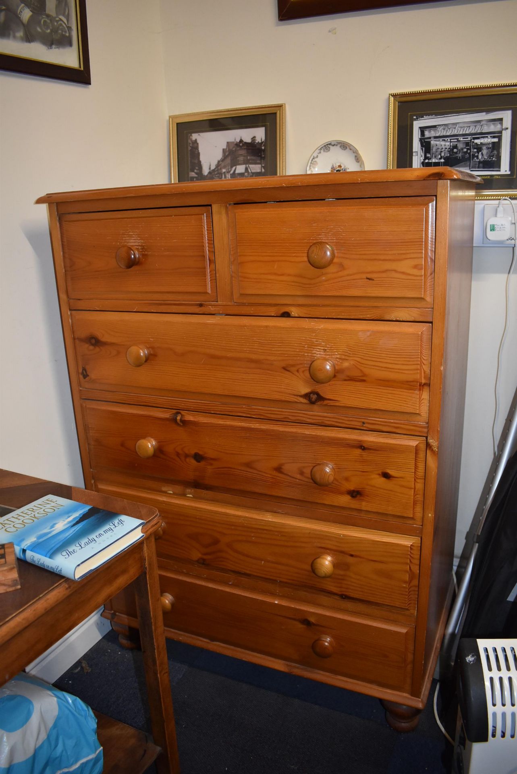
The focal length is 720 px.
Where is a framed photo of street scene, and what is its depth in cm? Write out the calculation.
Location: (227, 143)
Edges: (170, 151), (285, 135)
Size in the image = √((285 − 170)² + (151 − 135)²) = 116 px
Physical size ≈ 30.5 cm
Distance = focal length × physical size ÷ size in the image = 720 × 30.5 ÷ 116 = 189.3 cm
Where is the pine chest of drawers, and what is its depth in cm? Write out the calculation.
Location: (283, 408)
Edges: (221, 184), (399, 726)
Size in the image = √((399 − 221)² + (726 − 184)²) = 570 px
Physical size ≈ 112.6 cm
Distance = focal length × physical size ÷ size in the image = 720 × 112.6 ÷ 570 = 142.2 cm
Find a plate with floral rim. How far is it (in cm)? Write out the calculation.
Location: (335, 158)
Edges: (309, 159), (360, 157)
Size in the image = √((360 − 309)² + (159 − 157)²) = 51 px
Physical size ≈ 13.0 cm
Distance = focal length × physical size ÷ size in the image = 720 × 13.0 ÷ 51 = 183.5 cm
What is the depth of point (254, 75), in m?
1.845
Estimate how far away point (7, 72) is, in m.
1.526
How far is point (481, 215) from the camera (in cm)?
165.4
